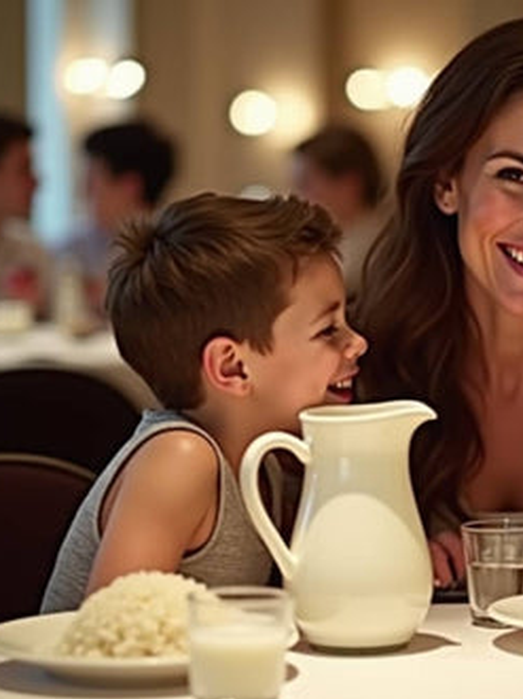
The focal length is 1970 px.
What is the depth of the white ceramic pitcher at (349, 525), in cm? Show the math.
Opposite edges: (337, 406), (337, 650)
Actual span ~ 23.8 cm
Apparent span = 650 - 406 = 244 px
Depth = focal length * actual span / apparent span = 1970 * 23.8 / 244 = 192.2 cm
